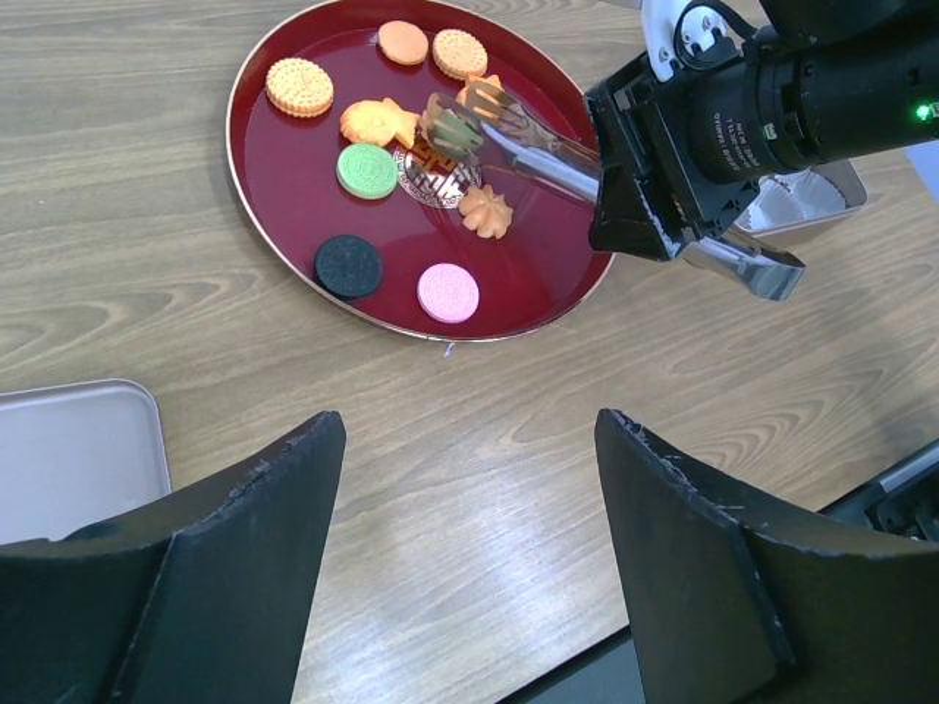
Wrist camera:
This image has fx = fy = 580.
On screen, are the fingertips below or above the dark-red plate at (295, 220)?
Below
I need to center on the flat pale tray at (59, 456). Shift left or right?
Left
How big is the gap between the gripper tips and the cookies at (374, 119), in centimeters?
About 33.9 centimeters
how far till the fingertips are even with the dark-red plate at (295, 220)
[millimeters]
About 235 millimeters
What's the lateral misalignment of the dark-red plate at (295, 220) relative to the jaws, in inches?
4.6 inches left
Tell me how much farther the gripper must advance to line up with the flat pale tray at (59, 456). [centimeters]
About 6.9 centimeters
